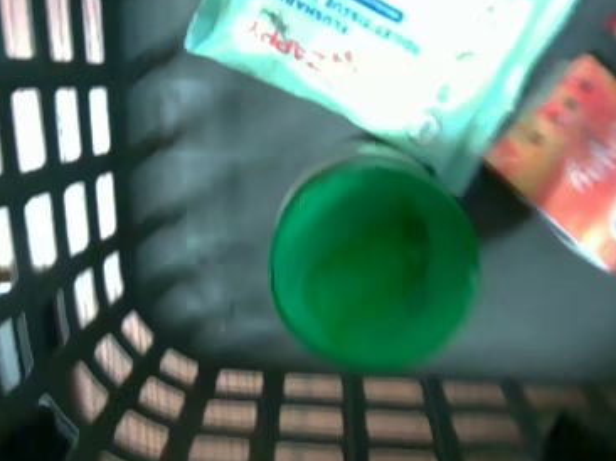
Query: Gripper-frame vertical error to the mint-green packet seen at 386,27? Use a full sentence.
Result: The gripper's vertical error to the mint-green packet seen at 386,27, expressed in its own frame, is 55 mm up.
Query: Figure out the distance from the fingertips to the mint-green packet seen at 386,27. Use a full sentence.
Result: Measured from the fingertips, the mint-green packet seen at 386,27 is 164 mm away.
